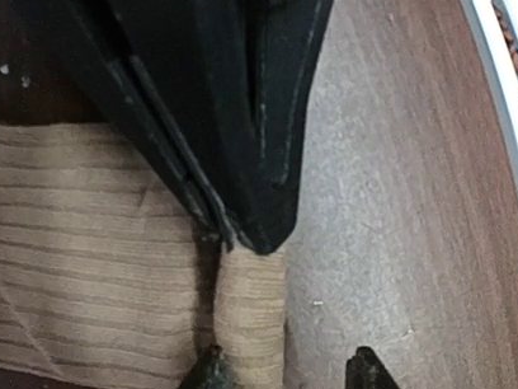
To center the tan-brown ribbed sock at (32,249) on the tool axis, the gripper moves 72 mm to the left and 17 mm up.
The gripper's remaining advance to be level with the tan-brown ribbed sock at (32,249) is 19 mm.
